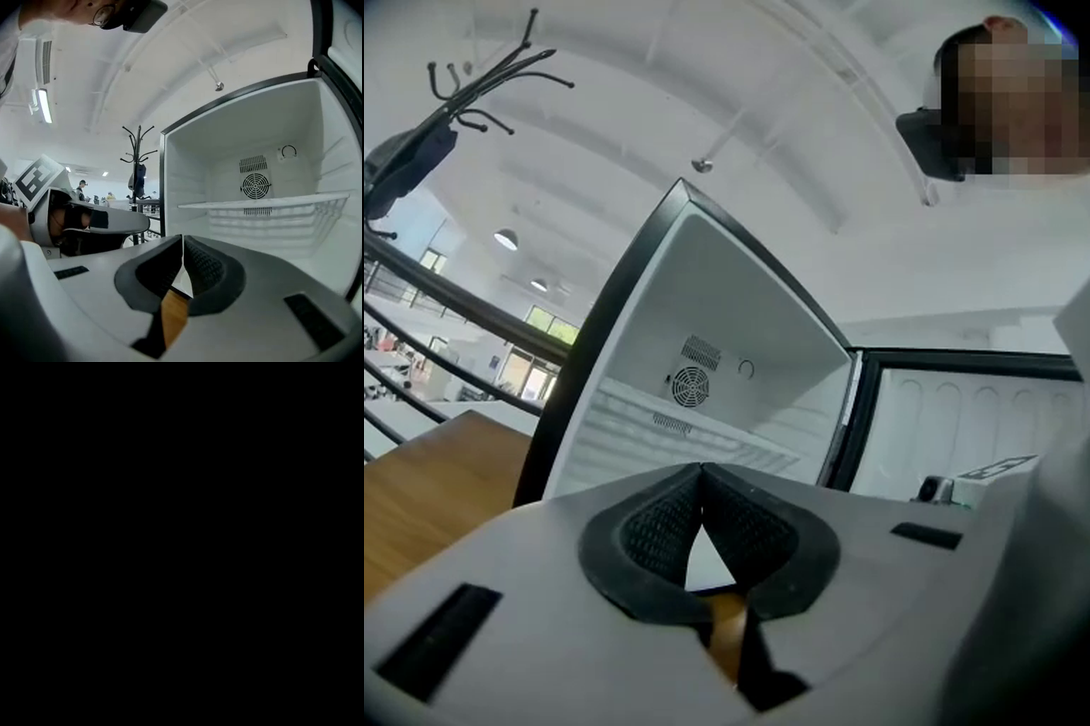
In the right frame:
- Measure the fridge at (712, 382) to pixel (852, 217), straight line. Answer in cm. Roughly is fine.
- around 396 cm
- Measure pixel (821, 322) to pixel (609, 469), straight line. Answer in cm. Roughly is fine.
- around 48 cm
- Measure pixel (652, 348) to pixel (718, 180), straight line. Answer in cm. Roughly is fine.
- around 389 cm
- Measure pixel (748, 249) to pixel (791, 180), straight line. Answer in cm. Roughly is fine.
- around 356 cm
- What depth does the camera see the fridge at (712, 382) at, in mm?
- around 458 mm
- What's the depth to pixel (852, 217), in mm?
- around 2859 mm
